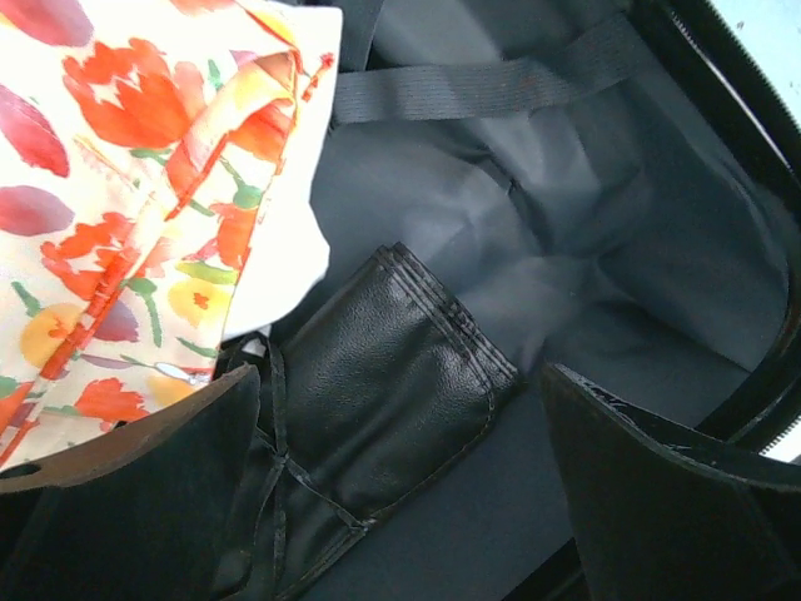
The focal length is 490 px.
Q: For the next grasp on the black leather pouch at (377, 377), shift left or shift right?
A: Left.
Q: Please estimate how far the black leather pouch at (377, 377) lies ahead of the gripper tips along its pointing axis. A rough figure will do.
A: About 52 mm.
